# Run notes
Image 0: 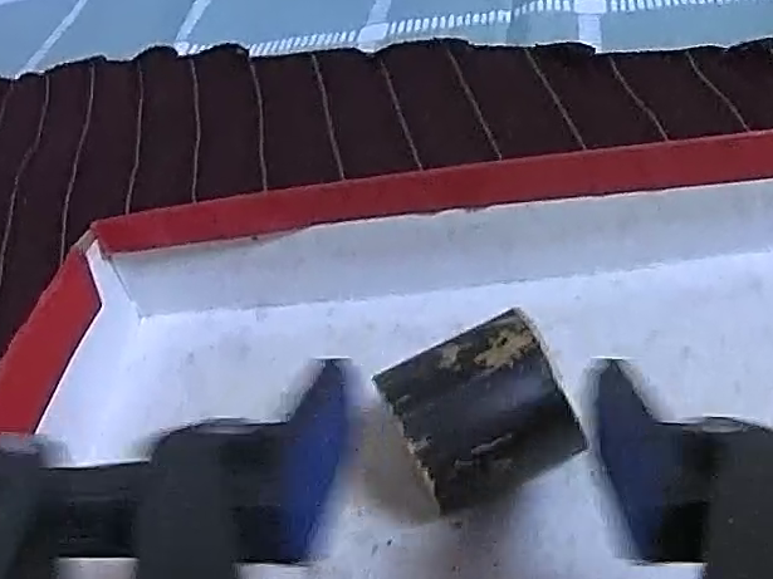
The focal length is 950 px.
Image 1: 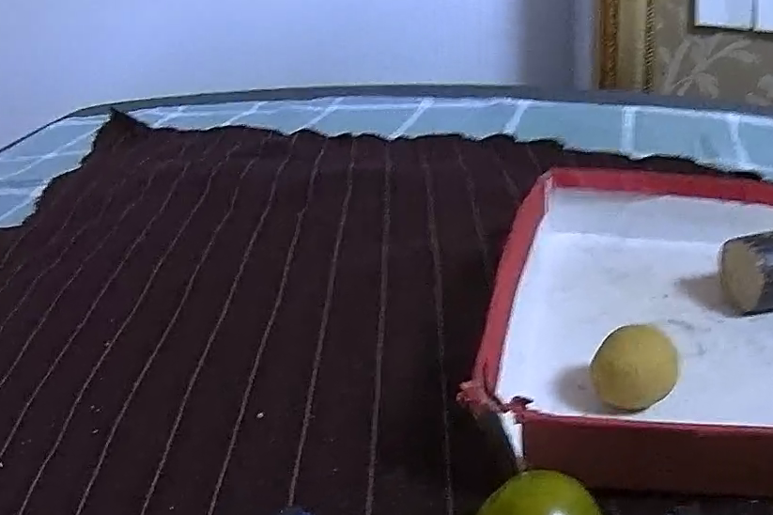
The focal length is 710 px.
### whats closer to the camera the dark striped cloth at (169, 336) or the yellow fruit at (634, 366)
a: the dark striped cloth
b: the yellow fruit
b

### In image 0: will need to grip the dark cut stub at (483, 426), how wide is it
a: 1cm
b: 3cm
b

